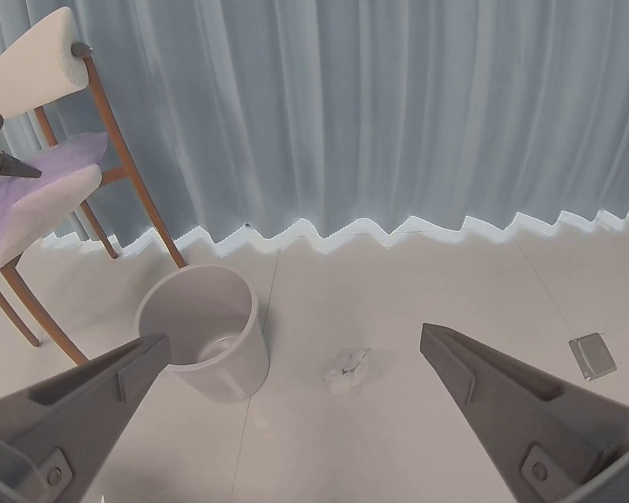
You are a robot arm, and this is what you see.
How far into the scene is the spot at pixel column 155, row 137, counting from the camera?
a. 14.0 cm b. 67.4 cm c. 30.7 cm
b.
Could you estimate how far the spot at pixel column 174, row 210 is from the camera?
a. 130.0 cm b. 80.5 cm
b.
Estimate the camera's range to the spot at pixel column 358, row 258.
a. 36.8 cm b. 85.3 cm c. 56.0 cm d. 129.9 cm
b.
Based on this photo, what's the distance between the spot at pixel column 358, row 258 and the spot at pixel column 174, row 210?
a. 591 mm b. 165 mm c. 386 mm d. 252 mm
a.
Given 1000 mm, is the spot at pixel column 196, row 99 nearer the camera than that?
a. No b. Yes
b.
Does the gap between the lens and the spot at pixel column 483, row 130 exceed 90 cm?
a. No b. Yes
a.
